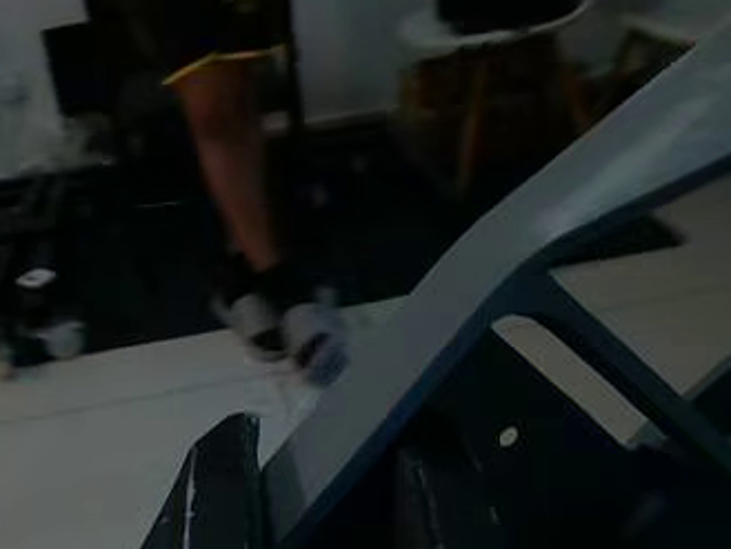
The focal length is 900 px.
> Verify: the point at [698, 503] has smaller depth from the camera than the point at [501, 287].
No
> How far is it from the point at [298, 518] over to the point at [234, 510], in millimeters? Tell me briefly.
Roughly 10mm.
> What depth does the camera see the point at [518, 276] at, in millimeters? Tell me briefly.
90mm from the camera.
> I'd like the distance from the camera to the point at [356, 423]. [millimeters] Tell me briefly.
It's about 92mm away.
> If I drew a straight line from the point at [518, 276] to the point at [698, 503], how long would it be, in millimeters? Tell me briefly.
The distance is about 46mm.
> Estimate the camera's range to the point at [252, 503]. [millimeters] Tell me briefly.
It's 86mm away.
